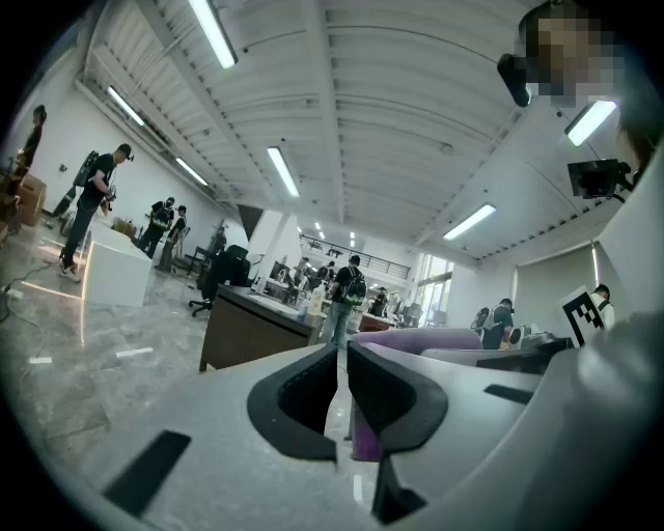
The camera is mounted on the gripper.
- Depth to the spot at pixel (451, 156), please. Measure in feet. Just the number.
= 4.5
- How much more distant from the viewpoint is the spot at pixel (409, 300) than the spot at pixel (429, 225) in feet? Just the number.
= 5.3
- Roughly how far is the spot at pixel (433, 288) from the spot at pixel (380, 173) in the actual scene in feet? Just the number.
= 12.5
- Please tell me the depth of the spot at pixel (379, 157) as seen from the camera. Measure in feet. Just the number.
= 6.1
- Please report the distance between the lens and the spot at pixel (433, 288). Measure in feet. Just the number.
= 14.3
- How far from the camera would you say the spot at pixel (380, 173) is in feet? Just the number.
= 7.0
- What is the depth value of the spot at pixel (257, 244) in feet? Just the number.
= 13.7
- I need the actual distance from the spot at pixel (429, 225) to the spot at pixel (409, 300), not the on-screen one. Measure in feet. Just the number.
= 8.2
